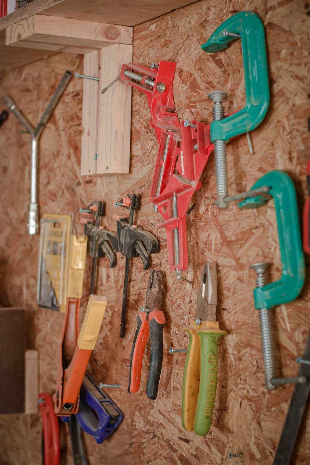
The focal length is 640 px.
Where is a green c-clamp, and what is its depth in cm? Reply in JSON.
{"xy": [285, 240], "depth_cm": 67.7}
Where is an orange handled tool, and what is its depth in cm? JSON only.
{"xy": [71, 335], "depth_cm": 91.9}
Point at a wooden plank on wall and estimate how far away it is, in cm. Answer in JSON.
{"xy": [114, 112], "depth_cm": 87.7}
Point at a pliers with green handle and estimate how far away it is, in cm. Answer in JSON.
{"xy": [201, 358], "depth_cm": 72.0}
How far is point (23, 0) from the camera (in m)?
0.88
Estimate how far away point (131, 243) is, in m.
0.85
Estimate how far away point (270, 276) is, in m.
0.71
